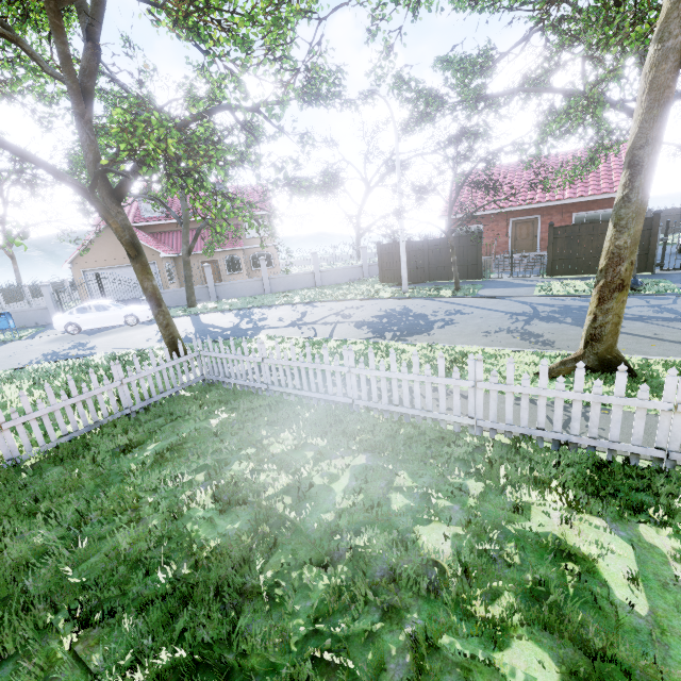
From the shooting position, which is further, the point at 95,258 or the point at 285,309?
the point at 95,258

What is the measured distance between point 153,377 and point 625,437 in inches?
386

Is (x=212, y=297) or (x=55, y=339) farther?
(x=212, y=297)

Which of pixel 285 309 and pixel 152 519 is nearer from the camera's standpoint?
pixel 152 519

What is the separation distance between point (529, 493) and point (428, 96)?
55.5 ft

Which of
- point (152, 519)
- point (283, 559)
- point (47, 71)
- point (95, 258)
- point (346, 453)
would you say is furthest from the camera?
point (95, 258)

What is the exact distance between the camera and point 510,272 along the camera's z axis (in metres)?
19.6

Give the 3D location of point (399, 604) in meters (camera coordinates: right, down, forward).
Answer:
(0.45, 1.99, 2.57)

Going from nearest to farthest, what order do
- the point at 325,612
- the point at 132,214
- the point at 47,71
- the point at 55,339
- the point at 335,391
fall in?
1. the point at 325,612
2. the point at 335,391
3. the point at 47,71
4. the point at 55,339
5. the point at 132,214

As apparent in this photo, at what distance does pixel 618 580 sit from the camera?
266cm

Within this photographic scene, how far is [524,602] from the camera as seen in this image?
8.43 ft

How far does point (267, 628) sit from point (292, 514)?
1213mm

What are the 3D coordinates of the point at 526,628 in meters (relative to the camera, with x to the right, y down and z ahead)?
(1.31, 2.04, 2.41)

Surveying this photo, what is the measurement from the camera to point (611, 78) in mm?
8102

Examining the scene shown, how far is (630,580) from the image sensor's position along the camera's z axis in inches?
103

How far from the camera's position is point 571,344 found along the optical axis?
8297 millimetres

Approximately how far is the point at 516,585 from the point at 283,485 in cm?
255

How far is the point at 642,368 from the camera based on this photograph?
21.5ft

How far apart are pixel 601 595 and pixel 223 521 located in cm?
341

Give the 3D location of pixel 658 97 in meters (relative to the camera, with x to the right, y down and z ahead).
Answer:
(4.81, -3.68, 5.15)

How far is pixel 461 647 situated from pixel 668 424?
3269 millimetres

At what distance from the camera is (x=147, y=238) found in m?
27.2

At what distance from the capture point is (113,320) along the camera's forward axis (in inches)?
696
